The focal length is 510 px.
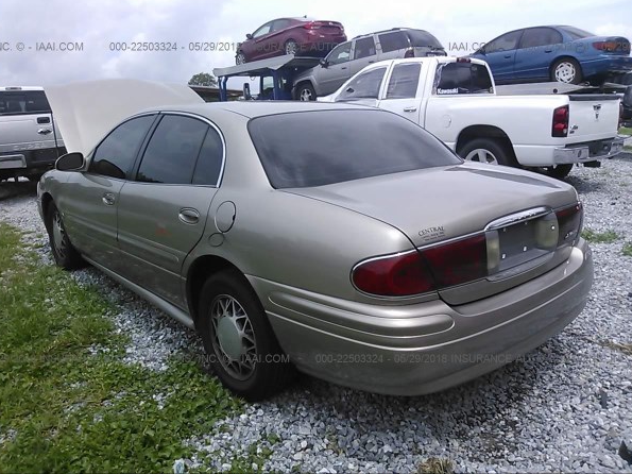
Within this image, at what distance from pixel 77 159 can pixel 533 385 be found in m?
3.74

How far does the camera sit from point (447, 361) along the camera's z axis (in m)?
2.03

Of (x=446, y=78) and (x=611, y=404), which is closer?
(x=611, y=404)

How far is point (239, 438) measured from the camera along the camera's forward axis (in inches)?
93.8

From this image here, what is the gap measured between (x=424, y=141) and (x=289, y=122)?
90 centimetres

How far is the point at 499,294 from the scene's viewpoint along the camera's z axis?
2.23 m

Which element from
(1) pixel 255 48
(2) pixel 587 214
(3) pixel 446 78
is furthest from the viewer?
(1) pixel 255 48

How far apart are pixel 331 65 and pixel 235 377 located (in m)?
10.3

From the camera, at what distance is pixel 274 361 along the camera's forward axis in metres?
2.45

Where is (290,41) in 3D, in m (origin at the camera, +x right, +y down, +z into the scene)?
(-0.68, -5.16, 13.54)

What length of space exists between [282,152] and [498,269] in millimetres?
1216

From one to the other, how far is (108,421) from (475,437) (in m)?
1.72

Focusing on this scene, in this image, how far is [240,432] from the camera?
2426mm

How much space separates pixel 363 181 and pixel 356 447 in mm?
1255

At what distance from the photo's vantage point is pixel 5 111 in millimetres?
9137

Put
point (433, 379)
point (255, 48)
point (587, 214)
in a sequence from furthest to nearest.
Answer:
1. point (255, 48)
2. point (587, 214)
3. point (433, 379)

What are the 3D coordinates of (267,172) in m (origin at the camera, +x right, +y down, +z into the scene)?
(-0.24, -0.32, 2.55)

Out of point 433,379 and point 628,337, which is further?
point 628,337

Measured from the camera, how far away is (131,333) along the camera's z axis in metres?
3.48

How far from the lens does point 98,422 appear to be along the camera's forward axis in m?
2.48

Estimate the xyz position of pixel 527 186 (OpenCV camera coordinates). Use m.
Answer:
(1.05, -0.25, 2.56)

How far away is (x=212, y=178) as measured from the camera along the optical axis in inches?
109

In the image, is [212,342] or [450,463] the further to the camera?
[212,342]
